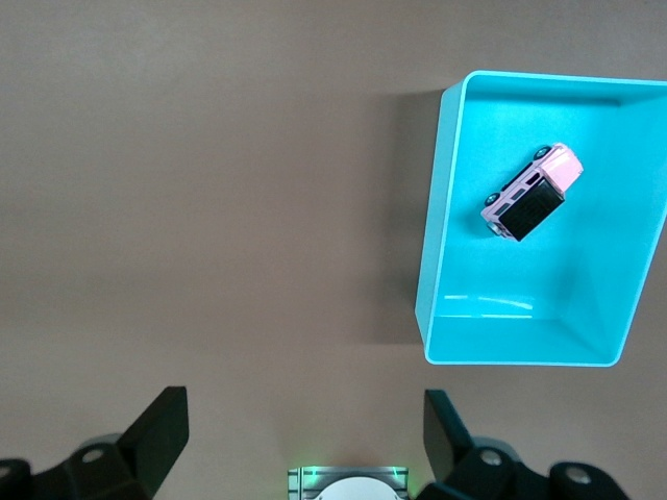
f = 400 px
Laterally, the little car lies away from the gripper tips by 24 cm right.
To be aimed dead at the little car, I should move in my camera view up.
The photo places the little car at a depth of 47 cm.
